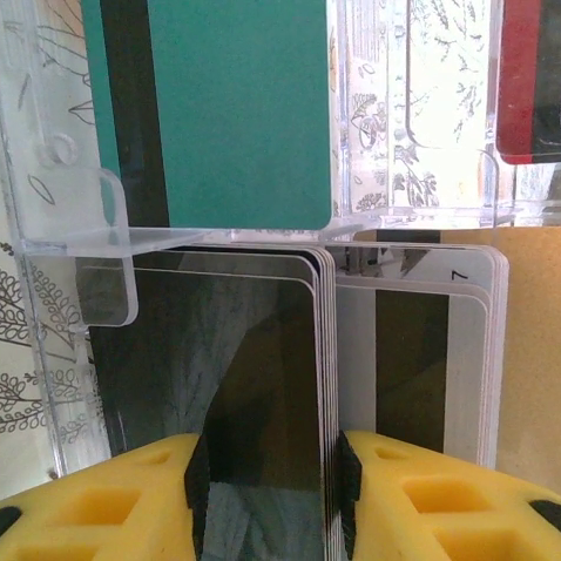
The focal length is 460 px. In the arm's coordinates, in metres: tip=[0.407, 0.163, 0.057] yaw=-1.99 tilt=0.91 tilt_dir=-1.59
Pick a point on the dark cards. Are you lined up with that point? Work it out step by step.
Dark cards: at (218, 351)
Spot straight below the gripper: (273, 453)
Gap right in the picture ≈ -0.008 m
Gap up in the picture ≈ 0.022 m
Picture right, in the arm's axes = (cos(yaw), sin(yaw)) = (cos(-1.99), sin(-1.99)) = (-0.407, -0.913)
Picture up, in the arm's axes = (-sin(yaw), cos(yaw)) = (0.913, -0.407)
Move = gap right × picture right + gap up × picture up = -0.008 × (-0.407, -0.913) + 0.022 × (0.913, -0.407) = (0.023, -0.002) m
Goal = tip + move = (0.407, 0.163) + (0.023, -0.002) = (0.430, 0.161) m
Distance to move = √(0.023² + (-0.002)²) = 0.023 m
Lined up (within 0.02 m)? 0.023 ≥ 0.02, so no
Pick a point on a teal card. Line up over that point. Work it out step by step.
Teal card: at (230, 103)
Spot straight below the gripper: (273, 453)
Gap right in the picture ≈ -0.008 m
Gap up in the picture ≈ 0.068 m
Picture right, in the arm's axes = (cos(yaw), sin(yaw)) = (cos(-1.99), sin(-1.99)) = (-0.407, -0.913)
Picture up, in the arm's axes = (-sin(yaw), cos(yaw)) = (0.913, -0.407)
Move = gap right × picture right + gap up × picture up = -0.008 × (-0.407, -0.913) + 0.068 × (0.913, -0.407) = (0.065, -0.020) m
Goal = tip + move = (0.407, 0.163) + (0.065, -0.020) = (0.472, 0.143) m
Distance to move = √(0.065² + (-0.020)²) = 0.068 m
Lined up to begin with (within 0.02 m)? 0.068 ≥ 0.02, so no
